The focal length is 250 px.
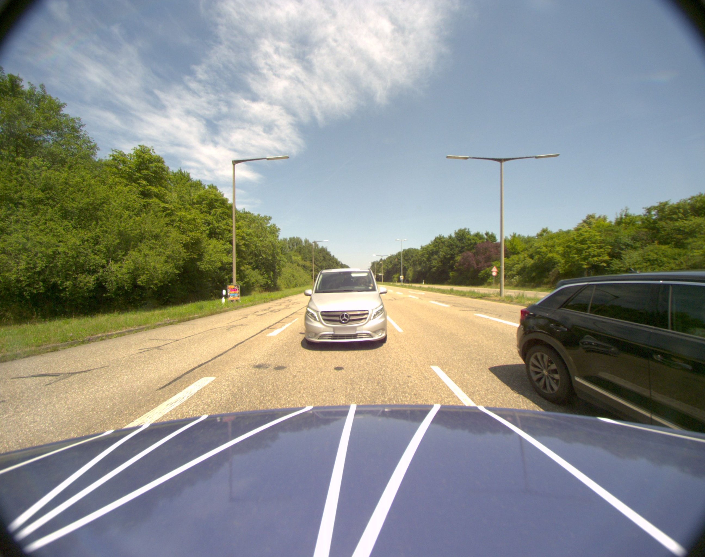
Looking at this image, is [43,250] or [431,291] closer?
[43,250]

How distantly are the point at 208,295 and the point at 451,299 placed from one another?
19516 millimetres

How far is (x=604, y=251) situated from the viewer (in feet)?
77.0

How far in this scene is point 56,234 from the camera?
31.4ft

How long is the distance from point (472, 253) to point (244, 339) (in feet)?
158

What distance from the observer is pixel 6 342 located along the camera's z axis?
6304 mm

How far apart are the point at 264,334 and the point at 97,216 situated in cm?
960

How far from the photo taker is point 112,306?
1316 centimetres

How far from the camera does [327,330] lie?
5100 millimetres

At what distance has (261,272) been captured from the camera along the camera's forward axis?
106 feet

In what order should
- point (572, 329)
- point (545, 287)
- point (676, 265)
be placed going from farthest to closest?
point (545, 287) > point (676, 265) > point (572, 329)

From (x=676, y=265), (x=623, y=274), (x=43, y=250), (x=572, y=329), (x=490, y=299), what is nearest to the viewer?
(x=572, y=329)

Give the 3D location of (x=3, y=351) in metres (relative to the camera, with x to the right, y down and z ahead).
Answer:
(-7.82, 1.57, 5.53)

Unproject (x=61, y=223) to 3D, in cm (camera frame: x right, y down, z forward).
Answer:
(-1217, -242, 1032)

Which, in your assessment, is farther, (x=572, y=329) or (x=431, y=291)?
(x=431, y=291)

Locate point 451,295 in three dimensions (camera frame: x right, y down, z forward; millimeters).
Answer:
(8463, 1211, 21365)

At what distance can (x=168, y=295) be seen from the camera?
16567mm

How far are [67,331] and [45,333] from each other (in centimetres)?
45

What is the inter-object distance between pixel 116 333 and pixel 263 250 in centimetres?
2543

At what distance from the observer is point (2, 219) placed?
343 inches

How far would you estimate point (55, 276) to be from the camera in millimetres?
11141

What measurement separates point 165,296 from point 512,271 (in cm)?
4311

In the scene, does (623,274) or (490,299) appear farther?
(623,274)
